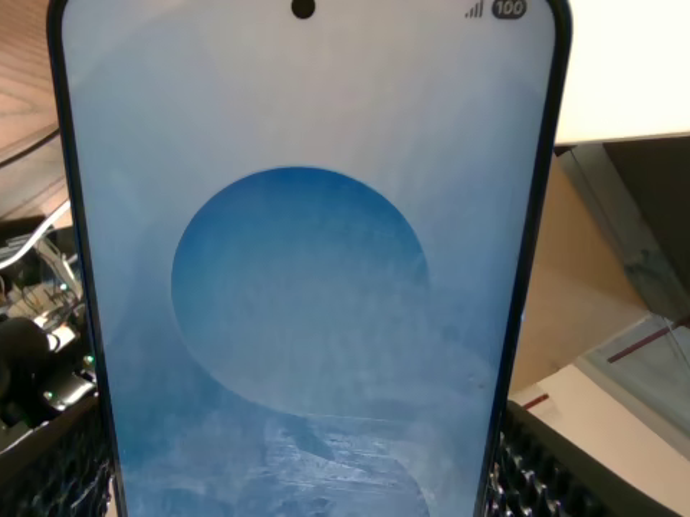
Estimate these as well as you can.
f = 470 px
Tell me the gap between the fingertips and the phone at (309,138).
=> About 0.057 m straight-line.
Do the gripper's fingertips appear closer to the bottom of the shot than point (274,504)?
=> No.
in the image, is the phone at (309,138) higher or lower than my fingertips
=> In the image, the phone at (309,138) appears higher than the fingertips.
